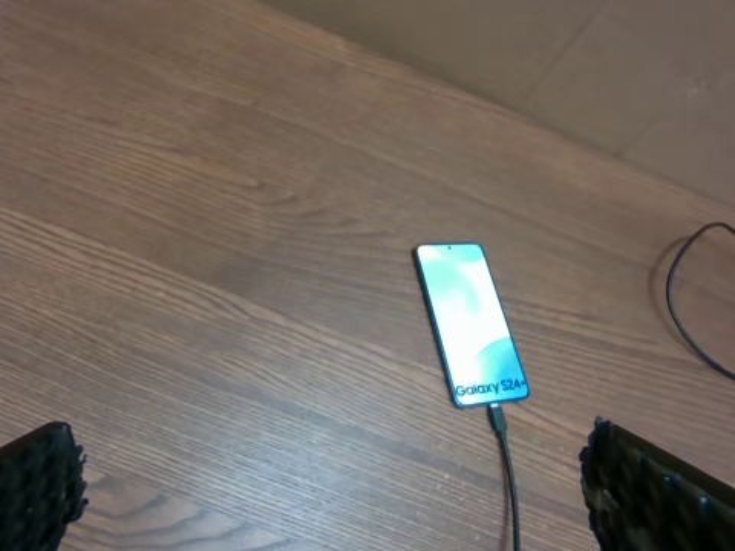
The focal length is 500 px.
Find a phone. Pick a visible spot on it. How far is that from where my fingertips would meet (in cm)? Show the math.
Where the fingertips would meet: pixel (314, 452), depth ≈ 9.5 cm
Phone: pixel (476, 345), depth ≈ 45.0 cm
Ahead = object depth - fingertip depth = 45.0 - 9.5 = 35.5 cm
Right of the fingertips ≈ 14.3 cm
Down from the fingertips ≈ 2.8 cm
Total distance = sqrt(ahead^2 + right^2 + down^2) = sqrt(35.5^2 + 14.3^2 + 2.8^2) = 38.4 cm
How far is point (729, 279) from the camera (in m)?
0.584
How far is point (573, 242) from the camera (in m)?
0.549
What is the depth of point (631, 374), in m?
0.487
